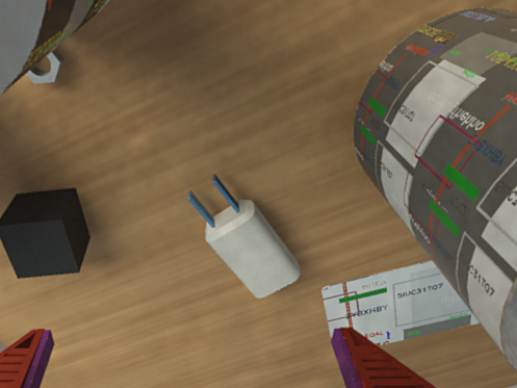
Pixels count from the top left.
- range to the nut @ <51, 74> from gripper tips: 10cm
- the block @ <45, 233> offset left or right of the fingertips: 6cm to the left
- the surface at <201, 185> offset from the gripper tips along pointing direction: 7cm
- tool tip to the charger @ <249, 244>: 6cm
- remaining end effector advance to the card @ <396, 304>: 7cm
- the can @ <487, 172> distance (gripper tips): 9cm
